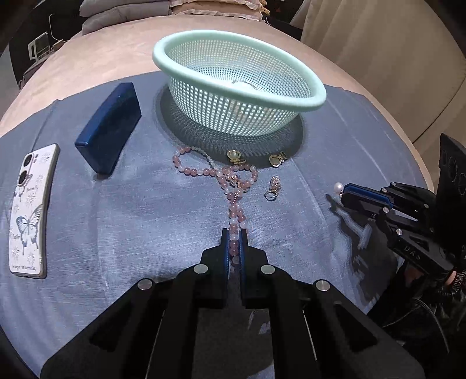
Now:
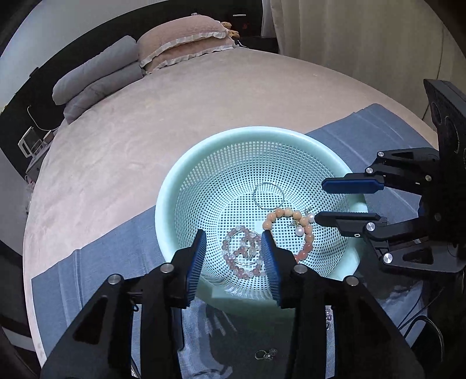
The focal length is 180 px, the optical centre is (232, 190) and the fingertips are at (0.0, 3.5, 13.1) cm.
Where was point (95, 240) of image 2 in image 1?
[80, 91]
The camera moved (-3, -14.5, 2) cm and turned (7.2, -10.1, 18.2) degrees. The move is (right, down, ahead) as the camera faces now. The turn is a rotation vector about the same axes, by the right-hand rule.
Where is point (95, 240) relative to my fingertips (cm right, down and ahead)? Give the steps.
Same point in image 1: (80, 91)
Lens distortion: too large to triangulate
Estimated depth: about 23.5 cm
Right of the camera: about -23.7 cm
Down from the camera: about 8.6 cm
From the fingertips = (right, down, depth) - fingertips = (-23.7, 8.6, 23.5) - (0.0, 3.5, 13.1) = (-23.7, 5.1, 10.4) cm
Would closing now pinch that exact spot? no
